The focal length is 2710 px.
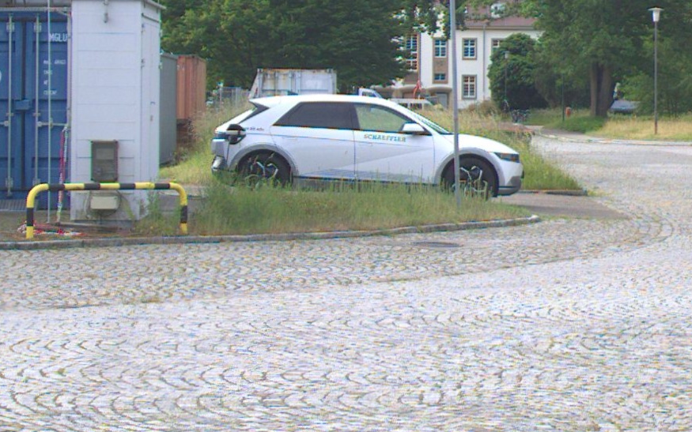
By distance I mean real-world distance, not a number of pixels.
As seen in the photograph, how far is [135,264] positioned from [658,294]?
728 cm

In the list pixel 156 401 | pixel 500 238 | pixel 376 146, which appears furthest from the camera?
pixel 376 146

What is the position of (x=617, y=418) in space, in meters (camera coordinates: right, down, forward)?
(1.39, 1.03, 13.83)

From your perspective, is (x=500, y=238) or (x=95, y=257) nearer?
(x=95, y=257)

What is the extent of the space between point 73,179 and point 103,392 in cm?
2074

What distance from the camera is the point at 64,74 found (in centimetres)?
3502

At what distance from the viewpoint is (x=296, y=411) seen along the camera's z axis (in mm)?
13941

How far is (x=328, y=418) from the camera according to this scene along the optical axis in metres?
13.6

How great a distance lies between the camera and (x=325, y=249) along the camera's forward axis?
2978cm

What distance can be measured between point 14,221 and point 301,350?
1480cm

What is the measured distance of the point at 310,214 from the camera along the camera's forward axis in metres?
32.2

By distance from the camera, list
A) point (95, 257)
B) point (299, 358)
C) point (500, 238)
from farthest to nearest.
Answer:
point (500, 238) > point (95, 257) > point (299, 358)

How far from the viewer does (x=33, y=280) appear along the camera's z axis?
83.6 ft

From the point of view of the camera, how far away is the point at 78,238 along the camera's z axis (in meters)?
29.6

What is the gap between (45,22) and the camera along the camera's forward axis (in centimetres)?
3499

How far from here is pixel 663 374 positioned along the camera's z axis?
16087 mm

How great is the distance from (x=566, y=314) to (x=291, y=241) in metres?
11.3

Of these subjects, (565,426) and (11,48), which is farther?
(11,48)

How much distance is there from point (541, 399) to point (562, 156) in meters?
33.4

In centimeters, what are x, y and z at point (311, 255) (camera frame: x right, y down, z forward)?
(-36, 42, 2896)

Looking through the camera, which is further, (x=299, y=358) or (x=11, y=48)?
(x=11, y=48)

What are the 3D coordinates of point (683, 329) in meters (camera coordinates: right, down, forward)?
(2.34, 0.79, 18.77)

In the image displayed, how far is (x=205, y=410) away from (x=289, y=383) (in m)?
1.29
